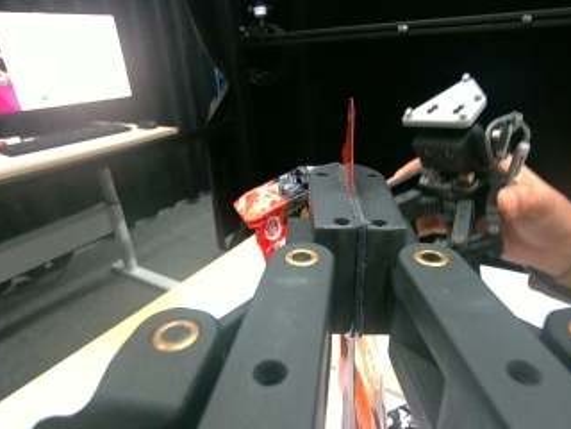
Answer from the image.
measured depth of the spot at <295, 329>: 0.2 feet
which farther the spot at <163, 240> vs the spot at <521, 92>: The spot at <163, 240>
lens-to-spot at <168, 134> distance: 4.7 feet
